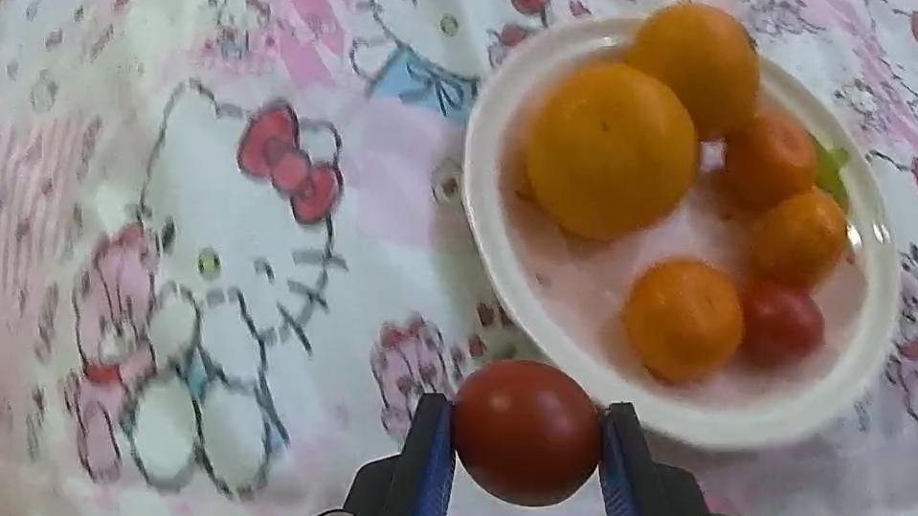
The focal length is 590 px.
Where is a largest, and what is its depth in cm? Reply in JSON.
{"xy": [610, 150], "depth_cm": 19.4}
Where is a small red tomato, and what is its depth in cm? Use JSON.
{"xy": [782, 323], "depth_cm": 20.8}
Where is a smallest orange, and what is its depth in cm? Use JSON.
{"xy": [682, 318], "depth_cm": 19.2}
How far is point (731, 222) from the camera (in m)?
0.250
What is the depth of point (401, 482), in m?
0.090
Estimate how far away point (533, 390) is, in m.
0.113
